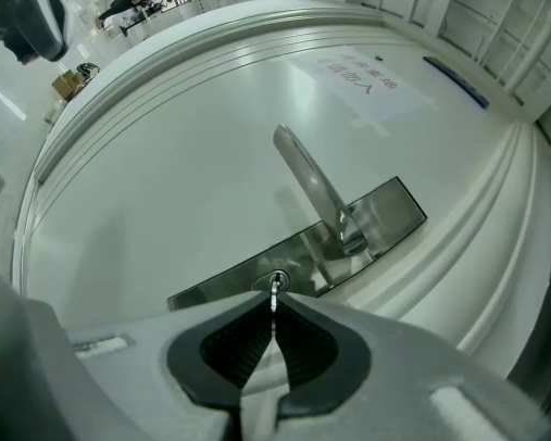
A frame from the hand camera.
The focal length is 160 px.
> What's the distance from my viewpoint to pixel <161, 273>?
About 18.6 cm.
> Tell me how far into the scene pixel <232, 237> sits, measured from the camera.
About 19.0 cm.
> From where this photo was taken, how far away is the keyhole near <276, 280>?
About 16.6 cm.
